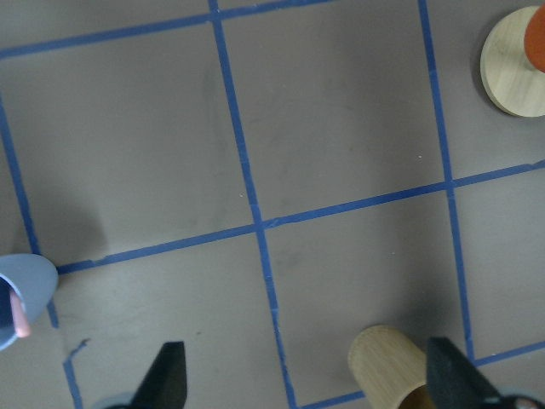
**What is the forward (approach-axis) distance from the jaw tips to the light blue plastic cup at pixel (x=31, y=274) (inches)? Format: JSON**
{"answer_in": 8.3}

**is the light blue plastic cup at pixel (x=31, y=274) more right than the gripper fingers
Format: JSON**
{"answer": false}

